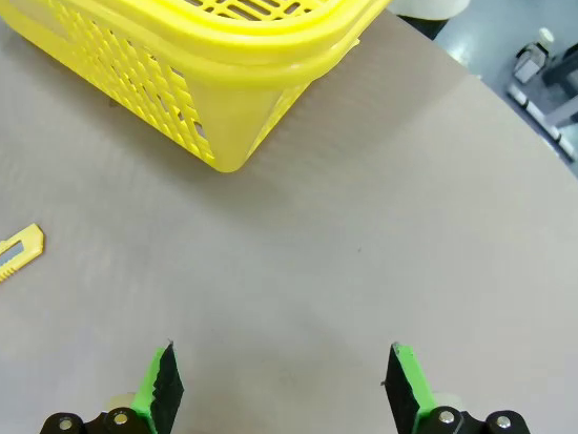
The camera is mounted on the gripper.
> Which of the surface at column 123, row 268 and the surface at column 488, row 121 is the camera farther from?
A. the surface at column 488, row 121
B. the surface at column 123, row 268
A. the surface at column 488, row 121
> Is the surface at column 201, row 50 nearer the camera than the surface at column 270, row 380, or is it the reverse?
A. the surface at column 270, row 380
B. the surface at column 201, row 50
B. the surface at column 201, row 50
> Depth check: which is nearer the camera, the surface at column 38, row 326 or the surface at column 467, row 184?
A. the surface at column 38, row 326
B. the surface at column 467, row 184
A. the surface at column 38, row 326
